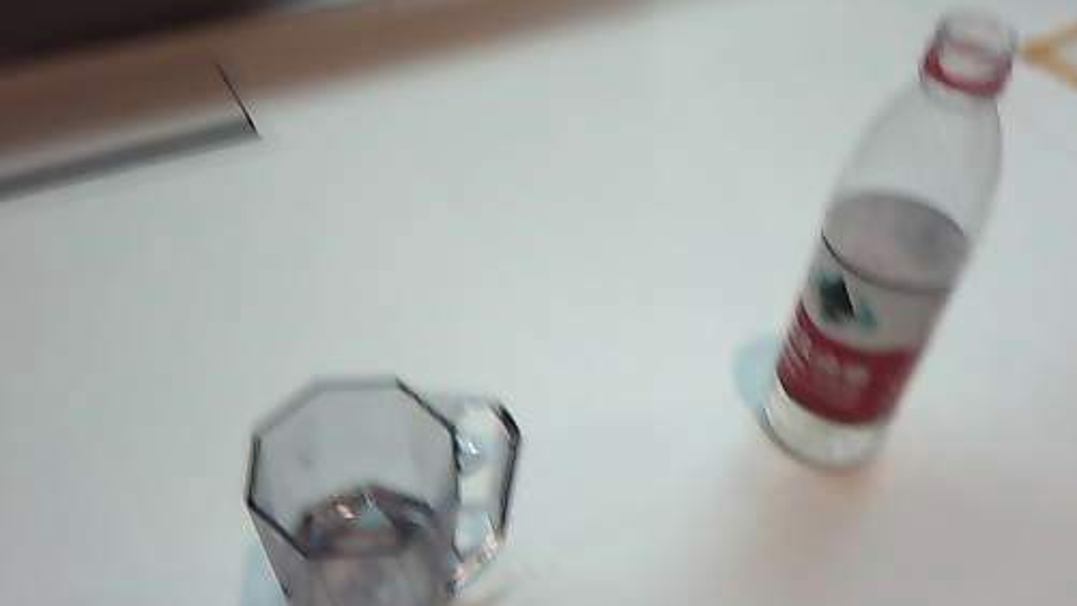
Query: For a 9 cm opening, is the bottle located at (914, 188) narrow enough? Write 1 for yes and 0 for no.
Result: 1
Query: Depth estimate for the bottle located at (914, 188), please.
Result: 15.5 in from the camera.
